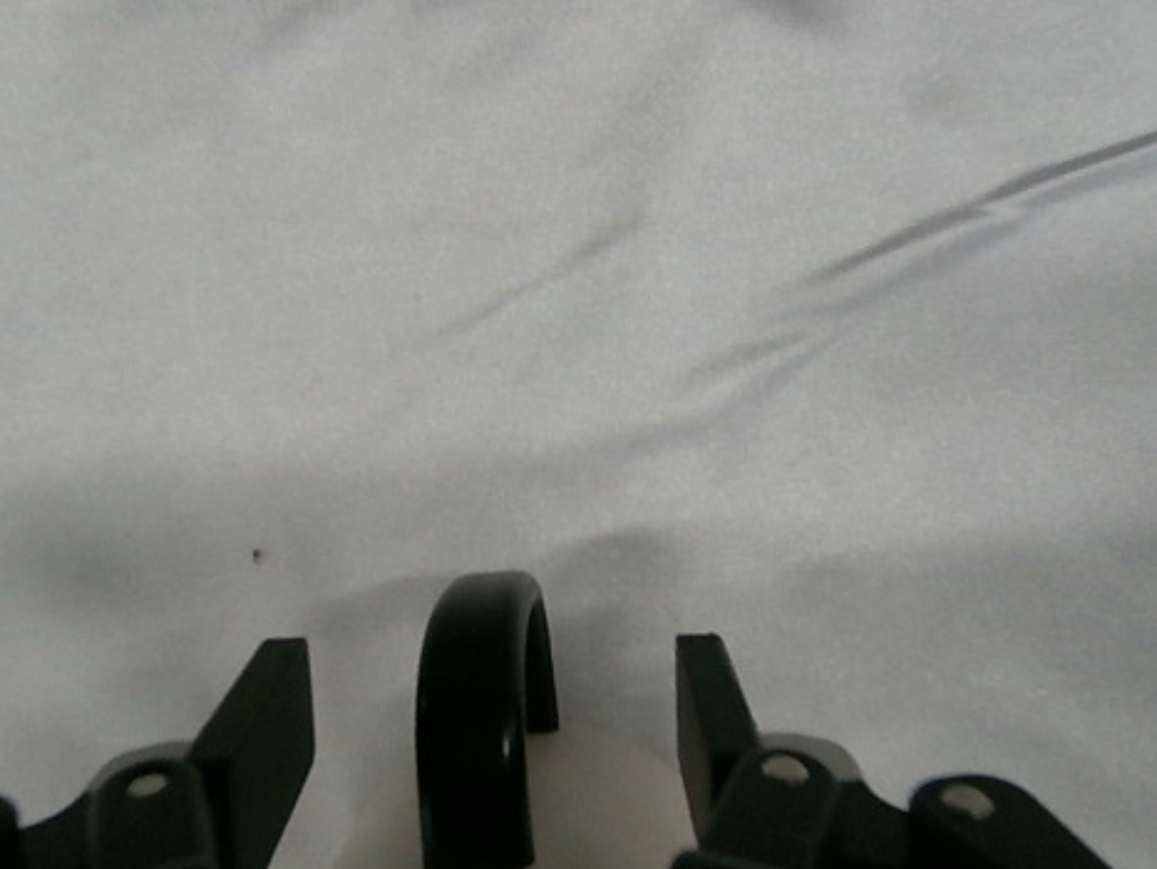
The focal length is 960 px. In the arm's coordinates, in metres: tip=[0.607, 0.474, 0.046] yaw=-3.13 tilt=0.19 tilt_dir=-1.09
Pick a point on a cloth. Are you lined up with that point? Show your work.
Cloth: at (343, 170)
Spot straight below the gripper: (493, 673)
Gap right in the picture ≈ -0.039 m
Gap up in the picture ≈ 0.096 m
Picture right, in the arm's axes = (cos(yaw), sin(yaw)) = (cos(-3.13), sin(-3.13)) = (-1.000, -0.012)
Picture up, in the arm's axes = (-sin(yaw), cos(yaw)) = (0.012, -1.000)
Move = gap right · picture right + gap up · picture up = -0.039 · (-1.000, -0.012) + 0.096 · (0.012, -1.000) = (0.040, -0.096) m
New position = tip + move = (0.607, 0.474) + (0.040, -0.096) = (0.647, 0.378) m
Length of the move = √(0.040² + (-0.096)²) = 0.104 m
Lined up (within 0.02 m)? 0.104 ≥ 0.02, so no
